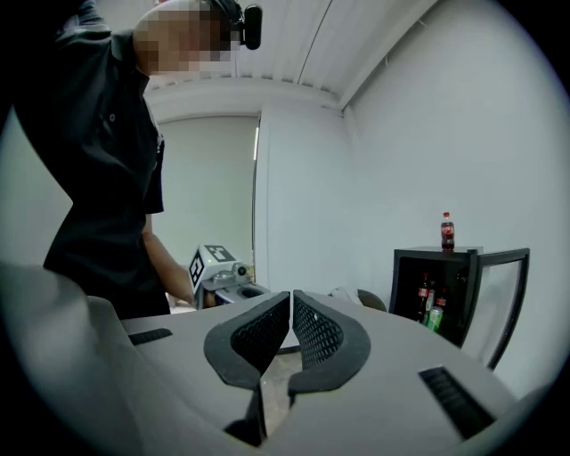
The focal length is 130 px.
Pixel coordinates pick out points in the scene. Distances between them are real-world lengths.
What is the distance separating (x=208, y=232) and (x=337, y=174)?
4.303ft

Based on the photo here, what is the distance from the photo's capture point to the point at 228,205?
1.15 metres

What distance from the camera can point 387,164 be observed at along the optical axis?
0.92 metres

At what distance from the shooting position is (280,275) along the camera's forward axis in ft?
3.42

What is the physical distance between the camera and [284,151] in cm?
113.7

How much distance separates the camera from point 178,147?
1088 millimetres

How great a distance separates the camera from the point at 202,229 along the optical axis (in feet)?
3.61

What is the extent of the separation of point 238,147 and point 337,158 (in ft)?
3.34

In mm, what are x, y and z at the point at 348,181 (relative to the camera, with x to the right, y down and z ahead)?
(604, -455, 1220)

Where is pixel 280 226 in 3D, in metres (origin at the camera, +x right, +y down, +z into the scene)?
(-0.057, -0.006, 1.072)

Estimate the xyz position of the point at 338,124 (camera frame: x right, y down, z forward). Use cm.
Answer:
(60.2, -120.5, 128.8)

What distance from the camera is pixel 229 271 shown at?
0.720ft

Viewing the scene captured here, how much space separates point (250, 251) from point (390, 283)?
3.960 feet

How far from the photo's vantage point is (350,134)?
4.131ft

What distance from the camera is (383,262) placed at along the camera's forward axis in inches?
37.98

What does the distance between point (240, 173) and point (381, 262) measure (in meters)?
1.50

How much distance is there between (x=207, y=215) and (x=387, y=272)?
1.63 metres

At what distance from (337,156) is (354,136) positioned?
1.117 feet
